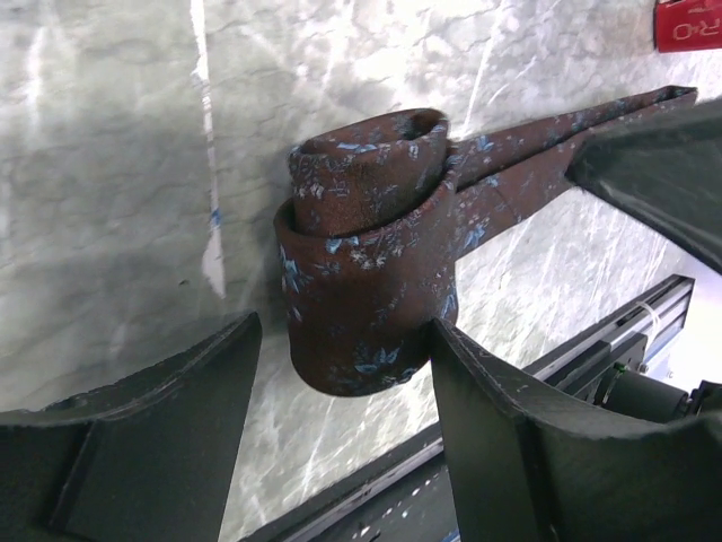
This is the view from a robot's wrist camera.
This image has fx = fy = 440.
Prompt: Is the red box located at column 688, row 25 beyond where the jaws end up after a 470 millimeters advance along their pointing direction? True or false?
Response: False

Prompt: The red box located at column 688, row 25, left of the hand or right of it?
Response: It's right for the red box located at column 688, row 25.

